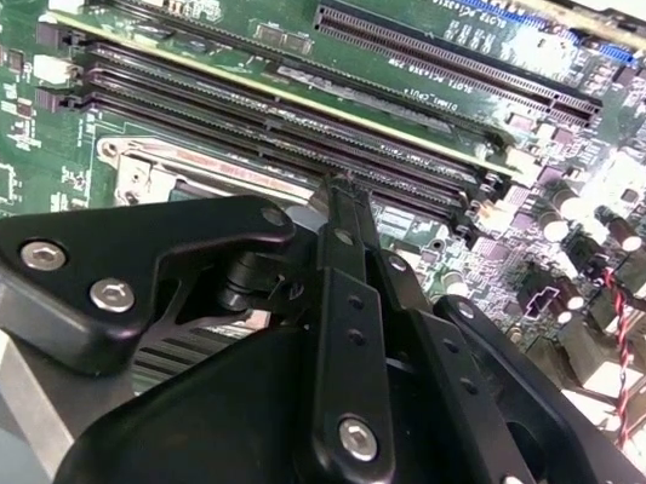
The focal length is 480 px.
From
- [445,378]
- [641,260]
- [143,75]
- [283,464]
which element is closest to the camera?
[283,464]

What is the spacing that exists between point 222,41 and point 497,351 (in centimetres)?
11.5

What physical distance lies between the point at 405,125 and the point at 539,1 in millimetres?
61

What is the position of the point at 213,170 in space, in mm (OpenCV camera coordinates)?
(-39, -26, 170)

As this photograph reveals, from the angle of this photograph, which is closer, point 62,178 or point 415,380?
point 415,380

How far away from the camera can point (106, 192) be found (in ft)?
0.593

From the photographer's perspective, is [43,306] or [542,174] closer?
[43,306]

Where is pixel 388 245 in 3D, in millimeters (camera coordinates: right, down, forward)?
(25, 1, 185)

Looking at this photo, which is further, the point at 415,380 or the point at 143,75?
the point at 143,75

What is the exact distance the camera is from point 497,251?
18.3 centimetres

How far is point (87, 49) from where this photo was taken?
0.142 m

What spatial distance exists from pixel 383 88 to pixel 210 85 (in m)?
0.056

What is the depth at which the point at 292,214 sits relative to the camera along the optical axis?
134 millimetres

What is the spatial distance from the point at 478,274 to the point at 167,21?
141mm

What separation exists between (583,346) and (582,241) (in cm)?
4.1

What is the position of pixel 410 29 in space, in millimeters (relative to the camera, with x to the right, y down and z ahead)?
(26, -63, 142)

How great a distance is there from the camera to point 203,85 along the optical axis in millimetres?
155

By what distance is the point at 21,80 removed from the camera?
15.9 centimetres

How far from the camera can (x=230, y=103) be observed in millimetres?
157

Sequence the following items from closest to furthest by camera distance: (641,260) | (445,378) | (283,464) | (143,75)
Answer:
(283,464) < (445,378) < (143,75) < (641,260)

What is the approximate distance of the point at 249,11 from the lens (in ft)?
0.473

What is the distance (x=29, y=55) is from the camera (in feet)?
0.507

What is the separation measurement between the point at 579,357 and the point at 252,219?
144 millimetres
